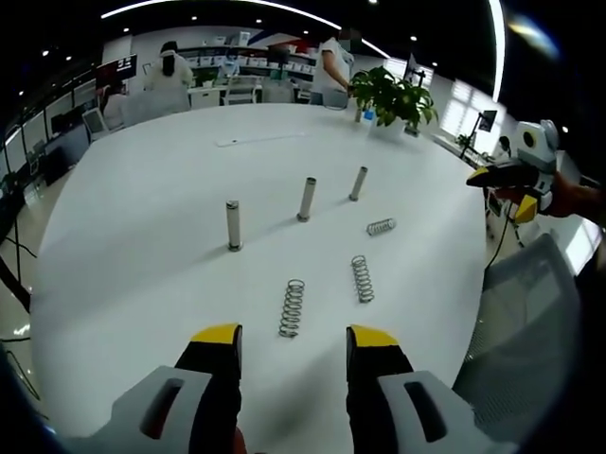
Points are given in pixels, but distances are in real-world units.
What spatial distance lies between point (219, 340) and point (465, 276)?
336mm

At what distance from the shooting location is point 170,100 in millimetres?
788

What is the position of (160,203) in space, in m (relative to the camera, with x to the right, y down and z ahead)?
(-0.199, -0.047, 0.237)

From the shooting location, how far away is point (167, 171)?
0.299 meters

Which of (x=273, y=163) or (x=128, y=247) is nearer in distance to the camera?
(x=128, y=247)

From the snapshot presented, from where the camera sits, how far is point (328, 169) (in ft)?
1.248

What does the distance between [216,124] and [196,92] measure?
7.665 feet

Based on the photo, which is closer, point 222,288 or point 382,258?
point 222,288

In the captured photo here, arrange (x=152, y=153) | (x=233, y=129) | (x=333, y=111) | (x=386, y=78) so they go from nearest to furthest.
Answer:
(x=152, y=153), (x=233, y=129), (x=386, y=78), (x=333, y=111)

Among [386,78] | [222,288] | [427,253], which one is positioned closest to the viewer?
[222,288]

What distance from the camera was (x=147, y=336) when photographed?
0.390 feet

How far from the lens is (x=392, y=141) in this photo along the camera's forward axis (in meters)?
0.755

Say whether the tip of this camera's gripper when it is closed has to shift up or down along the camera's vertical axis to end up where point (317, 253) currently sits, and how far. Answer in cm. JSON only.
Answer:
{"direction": "up", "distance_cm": 3.9}

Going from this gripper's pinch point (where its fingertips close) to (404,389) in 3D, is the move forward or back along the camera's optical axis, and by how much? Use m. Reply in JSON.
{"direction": "back", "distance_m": 0.067}

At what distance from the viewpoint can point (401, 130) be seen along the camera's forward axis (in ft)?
2.322

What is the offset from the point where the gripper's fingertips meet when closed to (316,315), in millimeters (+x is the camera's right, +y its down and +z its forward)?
(13, 12, 52)

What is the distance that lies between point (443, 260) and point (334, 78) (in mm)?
1510

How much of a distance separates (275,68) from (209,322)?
599.8 cm

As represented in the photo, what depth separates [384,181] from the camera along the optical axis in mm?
399

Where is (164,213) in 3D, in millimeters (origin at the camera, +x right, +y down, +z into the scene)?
(-181, -31, 225)

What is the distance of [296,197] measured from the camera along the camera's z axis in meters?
0.292

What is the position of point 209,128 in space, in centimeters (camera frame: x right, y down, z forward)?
(-27.1, -33.0, 50.4)

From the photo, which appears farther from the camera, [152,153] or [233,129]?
[233,129]

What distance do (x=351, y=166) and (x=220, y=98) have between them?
275.8 centimetres

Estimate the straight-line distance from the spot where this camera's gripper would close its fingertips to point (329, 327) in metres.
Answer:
0.054

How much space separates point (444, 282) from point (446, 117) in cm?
581.7

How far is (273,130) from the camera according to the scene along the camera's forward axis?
0.527 m
